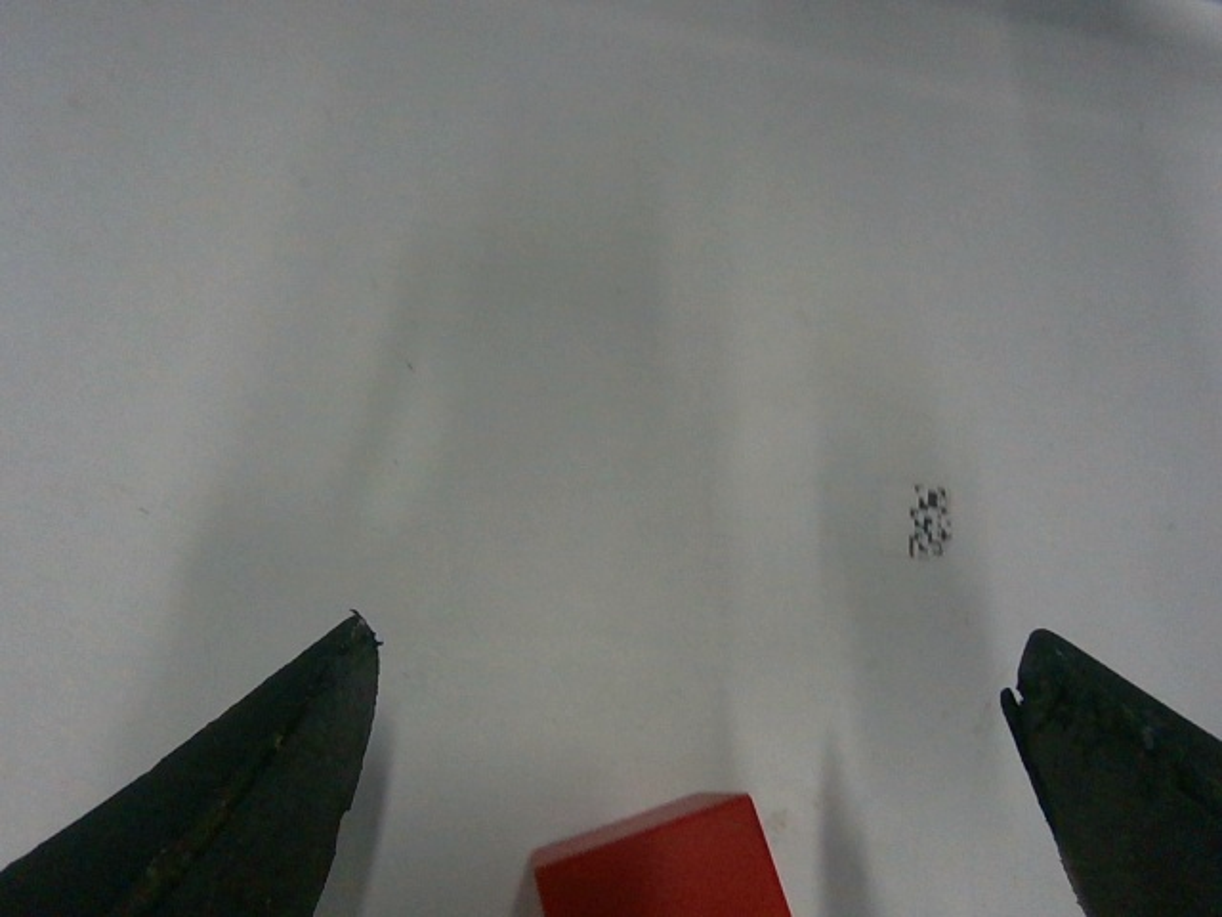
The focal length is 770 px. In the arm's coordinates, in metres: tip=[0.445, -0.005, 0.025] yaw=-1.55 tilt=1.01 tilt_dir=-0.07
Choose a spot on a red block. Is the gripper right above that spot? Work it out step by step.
Red block: pixel (663, 862)
Spot straight below the gripper: (632, 718)
Error right in the picture ≈ 0.002 m
Error up in the picture ≈ -0.025 m
Picture right, in the arm's axes = (cos(yaw), sin(yaw)) = (cos(-1.55), sin(-1.55)) = (0.021, -1.000)
Picture up, in the arm's axes = (-sin(yaw), cos(yaw)) = (1.000, 0.021)
Move = error right · picture right + error up · picture up = 0.002 · (0.021, -1.000) + (-0.025) · (1.000, 0.021) = (-0.025, -0.003) m
Goal = tip + move = (0.445, -0.005) + (-0.025, -0.003) = (0.420, -0.008) m
Length of the move = √((-0.025)² + (-0.003)²) = 0.025 m
Lined up (within 0.02 m)? 0.025 ≥ 0.02, so no
